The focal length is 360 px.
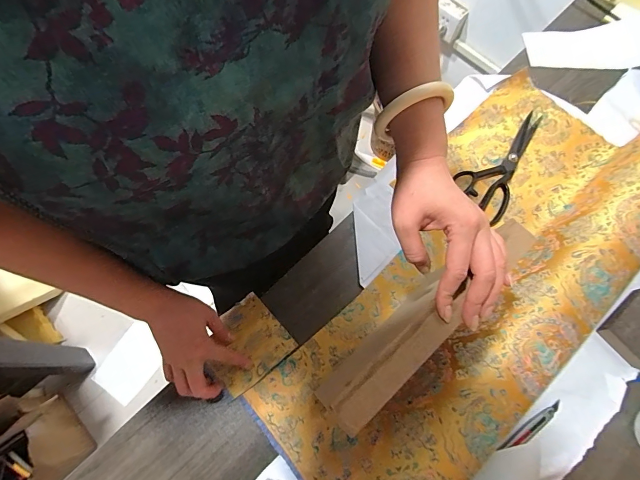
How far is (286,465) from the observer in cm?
47.7

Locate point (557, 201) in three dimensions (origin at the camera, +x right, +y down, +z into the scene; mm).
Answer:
(390, -65, 630)

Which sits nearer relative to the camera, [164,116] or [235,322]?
[164,116]

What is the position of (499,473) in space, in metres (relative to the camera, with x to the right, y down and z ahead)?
(0.221, 0.292, 0.469)

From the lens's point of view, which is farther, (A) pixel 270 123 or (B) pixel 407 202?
(B) pixel 407 202

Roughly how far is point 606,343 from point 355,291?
37.2 cm

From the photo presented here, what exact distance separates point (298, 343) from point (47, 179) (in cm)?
42.4

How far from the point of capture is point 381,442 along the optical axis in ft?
1.480

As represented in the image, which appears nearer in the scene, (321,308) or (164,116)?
(164,116)

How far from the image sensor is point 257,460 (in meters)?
0.475

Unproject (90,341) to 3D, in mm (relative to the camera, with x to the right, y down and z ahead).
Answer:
(-777, 342, 1173)

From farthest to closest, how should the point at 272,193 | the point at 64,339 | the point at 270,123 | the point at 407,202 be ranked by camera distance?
the point at 64,339, the point at 407,202, the point at 272,193, the point at 270,123

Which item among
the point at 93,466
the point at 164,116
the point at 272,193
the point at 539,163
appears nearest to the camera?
the point at 164,116

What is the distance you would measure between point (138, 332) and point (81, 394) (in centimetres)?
24.9

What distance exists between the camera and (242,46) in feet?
0.564

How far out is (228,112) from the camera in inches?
7.42

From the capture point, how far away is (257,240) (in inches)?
15.28

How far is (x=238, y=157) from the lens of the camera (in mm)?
227

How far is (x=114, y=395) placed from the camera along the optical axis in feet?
3.674

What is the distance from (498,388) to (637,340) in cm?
25.9

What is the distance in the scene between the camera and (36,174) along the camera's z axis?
0.519ft

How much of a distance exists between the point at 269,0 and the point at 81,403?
1366 mm
